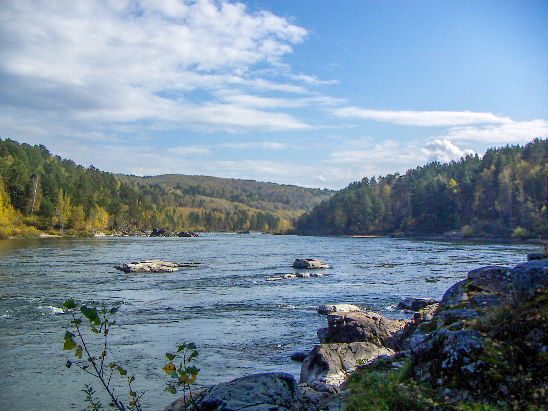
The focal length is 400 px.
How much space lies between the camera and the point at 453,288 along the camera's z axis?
776 cm

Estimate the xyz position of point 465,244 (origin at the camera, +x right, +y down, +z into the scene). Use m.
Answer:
(32.96, 6.70, 68.31)

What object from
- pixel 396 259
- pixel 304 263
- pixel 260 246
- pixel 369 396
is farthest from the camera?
pixel 260 246

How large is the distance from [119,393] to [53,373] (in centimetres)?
233

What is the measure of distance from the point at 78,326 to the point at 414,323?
1211 centimetres

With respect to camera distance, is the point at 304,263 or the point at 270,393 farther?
the point at 304,263

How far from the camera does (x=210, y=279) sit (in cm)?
2869

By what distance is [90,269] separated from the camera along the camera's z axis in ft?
107

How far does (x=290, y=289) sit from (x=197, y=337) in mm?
11043

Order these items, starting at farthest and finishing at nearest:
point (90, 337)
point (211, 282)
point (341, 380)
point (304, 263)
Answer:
point (304, 263), point (211, 282), point (90, 337), point (341, 380)

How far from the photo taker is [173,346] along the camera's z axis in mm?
12492

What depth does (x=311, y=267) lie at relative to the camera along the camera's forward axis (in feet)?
116

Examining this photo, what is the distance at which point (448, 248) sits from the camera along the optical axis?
59.2 m

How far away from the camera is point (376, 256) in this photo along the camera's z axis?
4884 cm

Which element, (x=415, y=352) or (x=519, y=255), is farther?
(x=519, y=255)

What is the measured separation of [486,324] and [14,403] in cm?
951

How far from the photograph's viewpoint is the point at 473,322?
6.02 m

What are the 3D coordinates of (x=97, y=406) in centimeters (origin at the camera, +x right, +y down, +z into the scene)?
(-312, 357, 703)

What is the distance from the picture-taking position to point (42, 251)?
4831 centimetres

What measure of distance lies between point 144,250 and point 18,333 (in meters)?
46.8

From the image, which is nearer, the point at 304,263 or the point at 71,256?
the point at 304,263

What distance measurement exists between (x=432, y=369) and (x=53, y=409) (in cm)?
760

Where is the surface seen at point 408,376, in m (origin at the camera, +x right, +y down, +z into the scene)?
(2.03, 2.57, 5.97)
